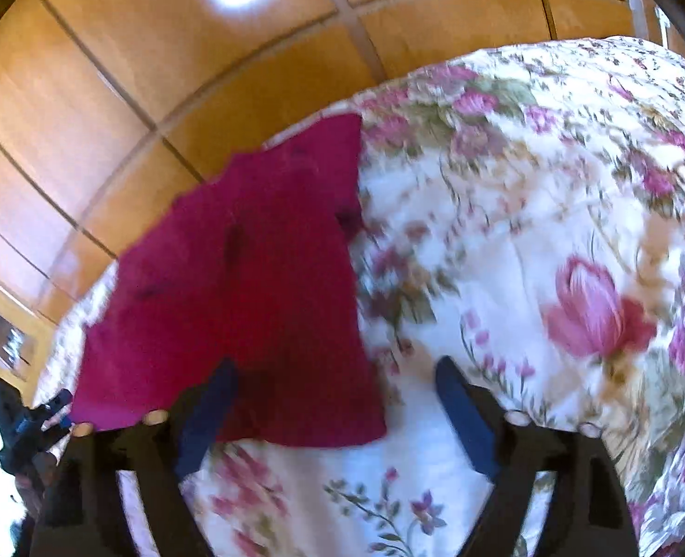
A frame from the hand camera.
The distance between the camera and the spot at x=526, y=103 comes out to 212 mm.
The distance between the lens and the spot at x=464, y=283 is 143 mm.
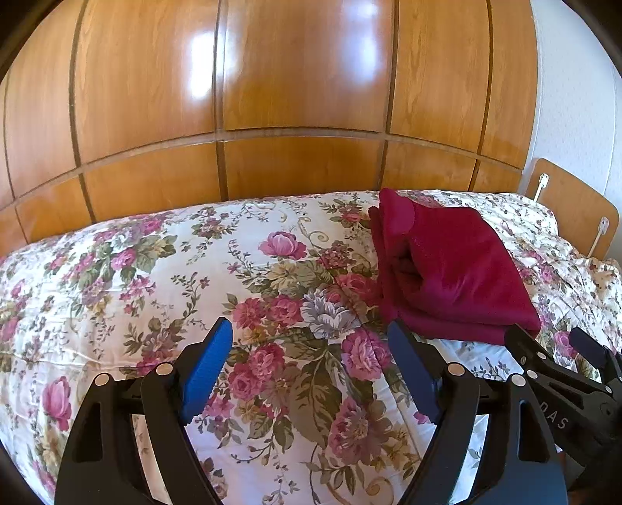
The distance between the camera and the spot at x=236, y=78 comes out to 379 mm.
The distance between the lens and the spot at x=208, y=125 is 427 mm.
